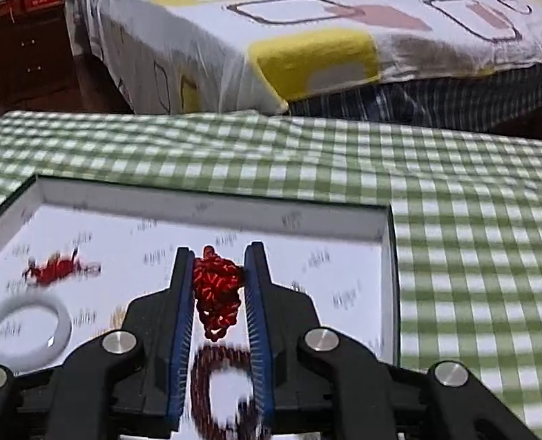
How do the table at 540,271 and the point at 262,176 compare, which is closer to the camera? the table at 540,271
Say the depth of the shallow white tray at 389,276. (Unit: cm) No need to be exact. 28 cm
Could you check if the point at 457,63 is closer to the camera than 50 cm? no
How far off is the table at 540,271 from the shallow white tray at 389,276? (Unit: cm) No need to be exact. 15 cm
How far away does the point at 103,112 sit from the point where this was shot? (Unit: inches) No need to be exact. 69 in
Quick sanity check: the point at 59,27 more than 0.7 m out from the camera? yes
